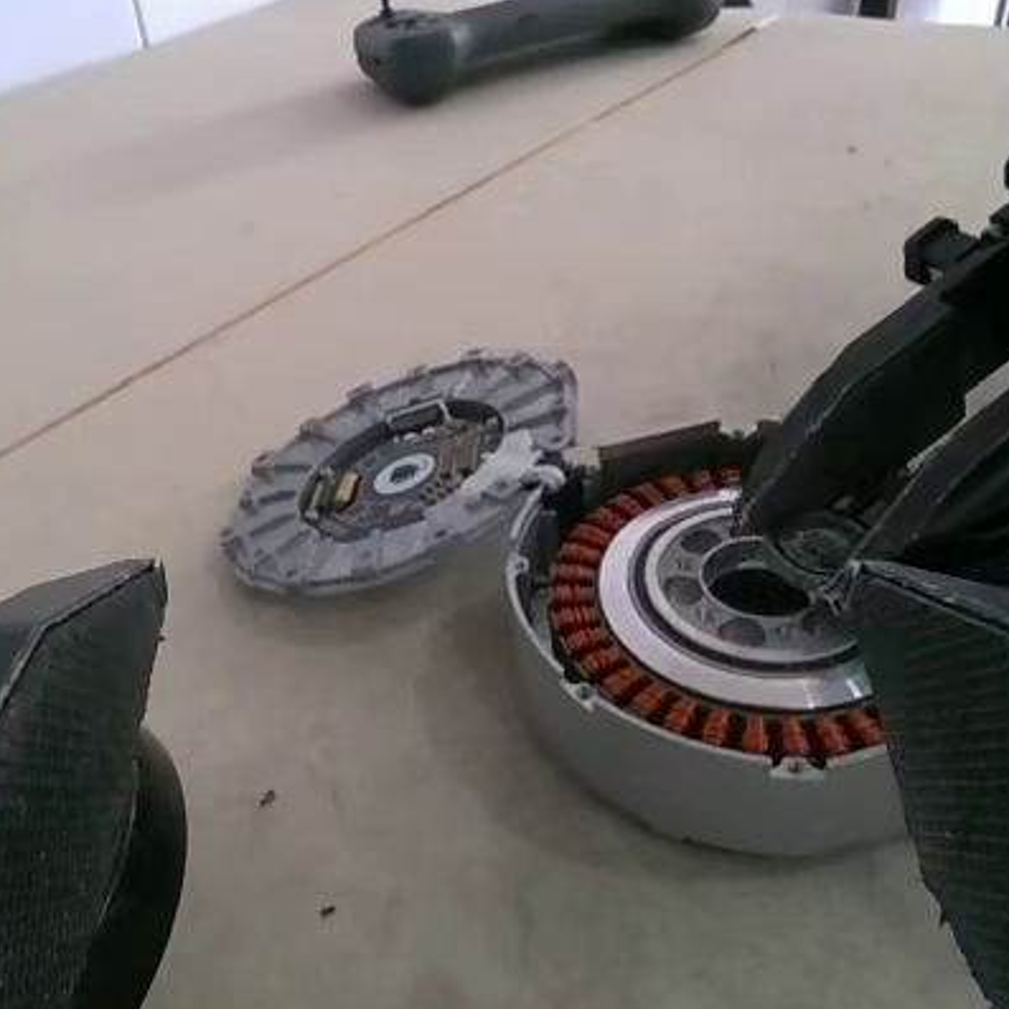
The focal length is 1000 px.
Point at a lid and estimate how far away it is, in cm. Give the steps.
Position in the image: (430, 456)
Endpoints: (234, 565), (573, 374)
Size in the image = √((573 − 234)² + (565 − 374)²) = 389 px
Physical size ≈ 9.2 cm
Distance from the camera = focal length × physical size ÷ size in the image = 1000 × 9.2 ÷ 389 = 23.7 cm
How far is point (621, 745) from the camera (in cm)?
15.8
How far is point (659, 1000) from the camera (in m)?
0.143
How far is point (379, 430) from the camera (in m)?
0.246
